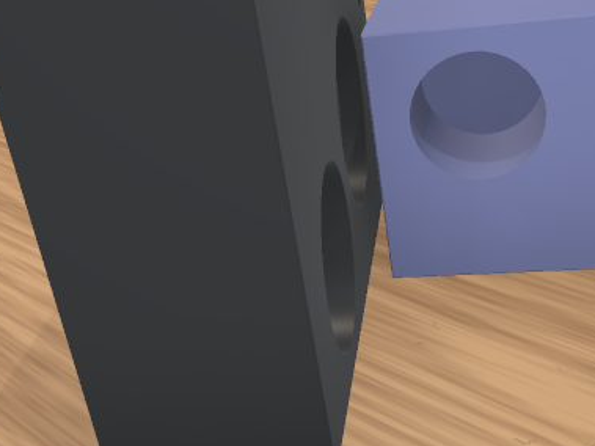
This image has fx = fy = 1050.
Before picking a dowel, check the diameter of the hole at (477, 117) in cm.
3.4

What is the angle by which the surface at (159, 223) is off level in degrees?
90

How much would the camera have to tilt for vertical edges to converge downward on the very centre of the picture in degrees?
65

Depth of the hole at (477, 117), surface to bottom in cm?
3.2

